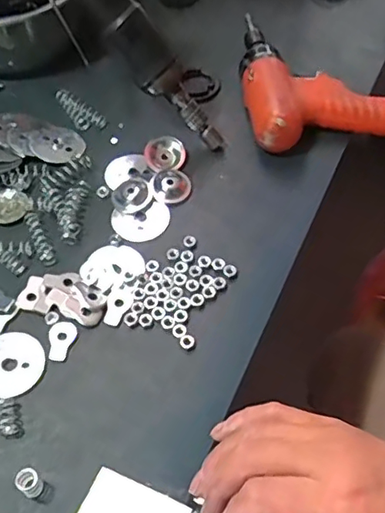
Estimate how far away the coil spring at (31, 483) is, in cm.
31.9
